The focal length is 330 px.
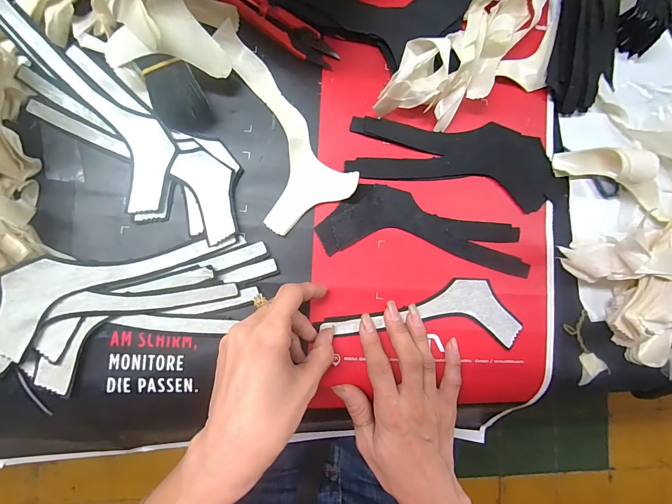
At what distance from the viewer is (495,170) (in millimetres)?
308

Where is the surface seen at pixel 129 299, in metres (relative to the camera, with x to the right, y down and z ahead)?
(-0.164, 0.037, 0.259)

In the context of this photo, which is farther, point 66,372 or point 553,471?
point 553,471

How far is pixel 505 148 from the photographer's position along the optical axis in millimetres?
310

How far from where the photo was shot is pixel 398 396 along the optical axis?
26.6 centimetres

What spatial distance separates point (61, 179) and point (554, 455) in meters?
1.41

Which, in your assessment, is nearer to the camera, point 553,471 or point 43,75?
point 43,75

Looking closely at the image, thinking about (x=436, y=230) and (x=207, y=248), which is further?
(x=436, y=230)

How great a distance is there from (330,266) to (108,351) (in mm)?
192

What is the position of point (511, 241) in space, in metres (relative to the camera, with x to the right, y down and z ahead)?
(0.165, -0.010, 0.305)

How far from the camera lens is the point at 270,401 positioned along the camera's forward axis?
0.659 feet

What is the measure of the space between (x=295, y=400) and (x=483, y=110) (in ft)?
0.99

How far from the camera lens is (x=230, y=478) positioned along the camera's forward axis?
0.639 feet

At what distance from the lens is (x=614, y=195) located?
1.036 feet

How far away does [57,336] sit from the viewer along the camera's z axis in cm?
25.0

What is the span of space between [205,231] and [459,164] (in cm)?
23.5

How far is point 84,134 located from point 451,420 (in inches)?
15.20

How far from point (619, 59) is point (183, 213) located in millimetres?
449

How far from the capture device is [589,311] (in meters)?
0.31

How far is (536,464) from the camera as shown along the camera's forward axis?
1.06 metres

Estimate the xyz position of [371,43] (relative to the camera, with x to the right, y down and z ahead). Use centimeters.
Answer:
(3.3, -19.2, 29.9)
